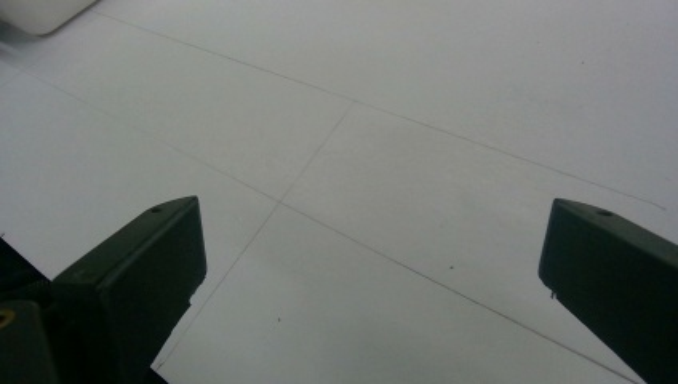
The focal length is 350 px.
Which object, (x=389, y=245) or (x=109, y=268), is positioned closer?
(x=109, y=268)

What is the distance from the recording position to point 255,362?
17.2 cm

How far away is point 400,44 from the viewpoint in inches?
10.81

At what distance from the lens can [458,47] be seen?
26.5cm

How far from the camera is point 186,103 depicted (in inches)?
10.71

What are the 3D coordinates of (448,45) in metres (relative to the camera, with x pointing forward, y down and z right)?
(0.267, -0.113, 0.085)

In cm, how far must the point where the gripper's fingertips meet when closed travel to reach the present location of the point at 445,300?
9.1

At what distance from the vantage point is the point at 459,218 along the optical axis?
196 millimetres

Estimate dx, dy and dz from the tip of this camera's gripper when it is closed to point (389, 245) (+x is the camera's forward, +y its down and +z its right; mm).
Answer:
(81, 23, 19)

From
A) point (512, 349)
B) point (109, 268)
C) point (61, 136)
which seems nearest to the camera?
point (109, 268)

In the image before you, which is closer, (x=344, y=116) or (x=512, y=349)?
(x=512, y=349)

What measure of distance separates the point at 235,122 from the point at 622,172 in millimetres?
248

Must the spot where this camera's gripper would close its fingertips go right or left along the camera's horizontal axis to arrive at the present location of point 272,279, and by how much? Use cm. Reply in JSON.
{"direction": "left", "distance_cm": 4.5}

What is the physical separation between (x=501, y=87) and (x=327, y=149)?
12.8 centimetres

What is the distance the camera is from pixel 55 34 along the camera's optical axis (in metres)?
0.346

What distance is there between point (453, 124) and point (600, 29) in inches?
5.60

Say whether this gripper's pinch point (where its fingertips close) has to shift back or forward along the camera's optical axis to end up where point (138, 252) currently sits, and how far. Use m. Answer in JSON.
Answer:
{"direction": "back", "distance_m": 0.047}

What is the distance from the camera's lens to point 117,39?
12.97 inches

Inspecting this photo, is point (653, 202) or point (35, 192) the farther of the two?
point (35, 192)

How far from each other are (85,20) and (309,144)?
30.3cm

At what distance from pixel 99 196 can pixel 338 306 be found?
0.182m

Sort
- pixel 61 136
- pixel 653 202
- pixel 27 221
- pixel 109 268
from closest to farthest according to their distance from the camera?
pixel 109 268
pixel 653 202
pixel 27 221
pixel 61 136

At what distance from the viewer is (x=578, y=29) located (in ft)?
0.846

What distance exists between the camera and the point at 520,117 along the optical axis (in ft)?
0.738

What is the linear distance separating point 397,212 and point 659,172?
14.8 cm

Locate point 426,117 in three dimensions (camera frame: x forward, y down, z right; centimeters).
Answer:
(23.4, -5.0, 5.9)

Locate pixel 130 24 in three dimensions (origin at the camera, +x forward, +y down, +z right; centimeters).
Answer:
(33.9, -16.4, -20.5)
